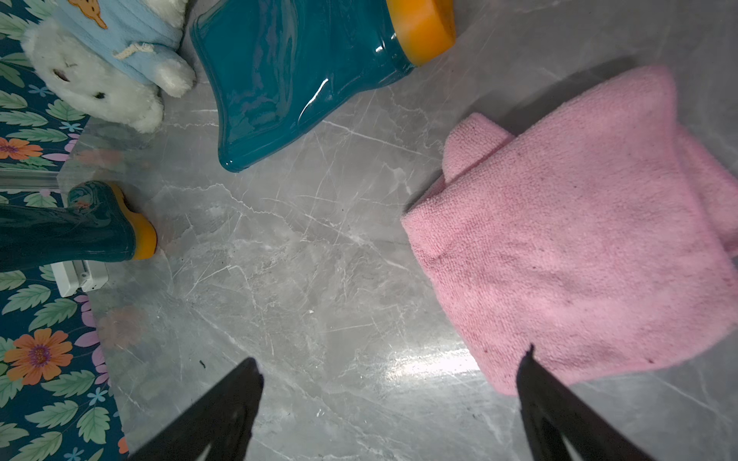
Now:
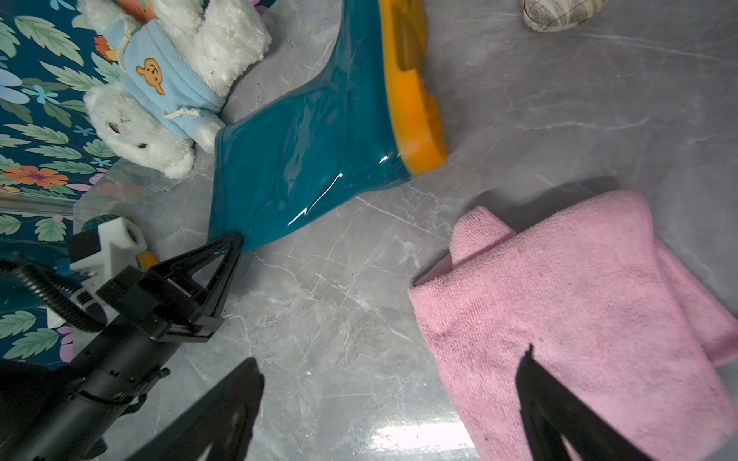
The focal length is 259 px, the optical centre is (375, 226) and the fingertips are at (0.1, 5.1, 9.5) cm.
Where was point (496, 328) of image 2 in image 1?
[493, 243]
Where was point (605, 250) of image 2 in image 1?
[618, 143]
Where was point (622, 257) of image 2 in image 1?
[636, 149]
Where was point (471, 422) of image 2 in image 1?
[470, 337]
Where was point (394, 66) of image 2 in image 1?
out of view
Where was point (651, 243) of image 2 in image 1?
[672, 128]
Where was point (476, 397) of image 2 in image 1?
[474, 314]
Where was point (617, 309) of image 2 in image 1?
[627, 209]
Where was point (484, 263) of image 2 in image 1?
[479, 174]
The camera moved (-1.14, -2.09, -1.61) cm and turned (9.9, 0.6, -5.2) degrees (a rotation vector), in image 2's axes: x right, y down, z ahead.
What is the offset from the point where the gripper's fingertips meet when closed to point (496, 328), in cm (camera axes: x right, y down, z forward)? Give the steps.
In image 1: (493, 243)
Lens distortion: small, but non-square pixels can throw off triangulation
Depth by eye ≈ 19.1 cm
Right of the camera ≈ 8.9 cm
Down from the camera ≈ 7.0 cm
From the fingertips = (right, down, depth) - fingertips = (8.9, 7.0, 19.1) - (0.1, 5.1, 9.5) = (8.8, 1.9, 9.6) cm
Would the fingertips close on that exact spot? no
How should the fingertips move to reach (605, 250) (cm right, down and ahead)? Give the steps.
In image 1: (618, 143)
Lens distortion: small, but non-square pixels can throw off triangulation
Depth by eye ≈ 17.3 cm
Right of the camera = (x - centre x) · depth / focal length = (605 - 375) · 17.3 / 259 = 15.4 cm
Down from the camera = (y - centre y) · depth / focal length = (250 - 226) · 17.3 / 259 = 1.6 cm
From the fingertips = (right, down, depth) - fingertips = (15.4, 1.6, 17.3) - (0.1, 5.1, 9.5) = (15.3, -3.5, 7.8) cm
Would the fingertips close on that exact spot? no
